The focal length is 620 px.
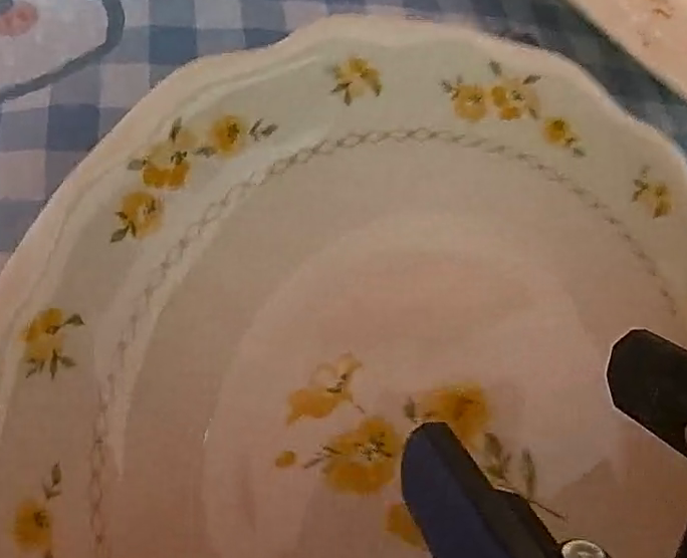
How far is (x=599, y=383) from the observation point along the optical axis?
163mm

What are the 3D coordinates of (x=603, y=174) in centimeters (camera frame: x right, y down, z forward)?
(7.6, -2.8, 16.5)

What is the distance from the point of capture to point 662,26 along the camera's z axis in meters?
0.240

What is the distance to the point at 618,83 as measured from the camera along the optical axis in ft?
0.737

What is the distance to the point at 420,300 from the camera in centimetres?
15.8

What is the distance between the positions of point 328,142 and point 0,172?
89mm

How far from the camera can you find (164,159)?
0.126m

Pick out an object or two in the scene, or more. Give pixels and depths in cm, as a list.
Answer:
- scalloped plate (378, 357): 15.1 cm

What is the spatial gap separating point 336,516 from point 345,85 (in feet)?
0.336

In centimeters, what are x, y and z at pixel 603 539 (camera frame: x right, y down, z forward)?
(7.6, 7.0, 15.0)

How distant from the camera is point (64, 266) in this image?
0.359ft

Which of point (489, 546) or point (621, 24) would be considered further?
point (621, 24)

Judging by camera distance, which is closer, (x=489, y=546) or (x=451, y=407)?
(x=489, y=546)

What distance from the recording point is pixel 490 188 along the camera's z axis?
16.6 centimetres

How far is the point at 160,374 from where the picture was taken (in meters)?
0.129

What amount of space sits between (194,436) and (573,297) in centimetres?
10.8

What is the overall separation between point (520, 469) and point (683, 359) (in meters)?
0.054

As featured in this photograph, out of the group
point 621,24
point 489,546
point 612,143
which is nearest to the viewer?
point 489,546
